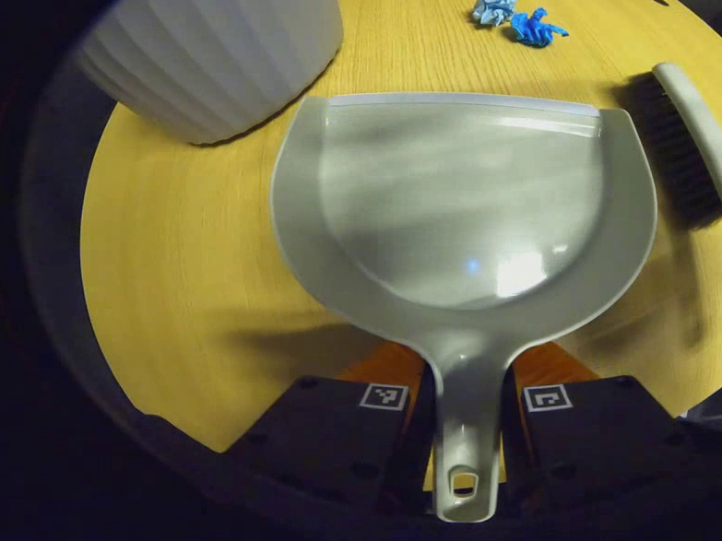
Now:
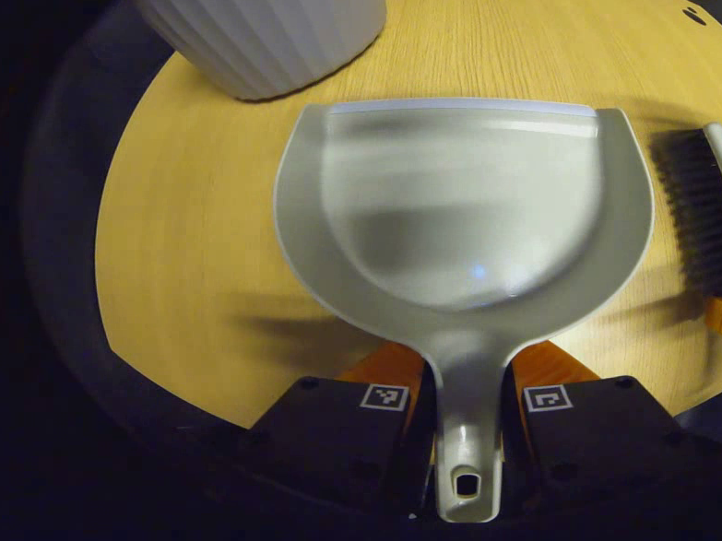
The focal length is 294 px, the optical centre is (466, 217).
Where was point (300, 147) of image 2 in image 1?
moved
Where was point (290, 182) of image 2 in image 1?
moved
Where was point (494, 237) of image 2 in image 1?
moved
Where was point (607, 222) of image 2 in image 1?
moved
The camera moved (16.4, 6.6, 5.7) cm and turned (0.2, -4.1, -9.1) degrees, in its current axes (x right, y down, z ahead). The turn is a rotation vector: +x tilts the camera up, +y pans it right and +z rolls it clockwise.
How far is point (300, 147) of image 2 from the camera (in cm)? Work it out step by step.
In image 1: it moved, so can't triangulate
Estimated depth ≈ 13.8 cm
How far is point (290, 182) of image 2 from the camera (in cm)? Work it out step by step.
In image 1: it moved, so can't triangulate
Estimated depth ≈ 13.1 cm
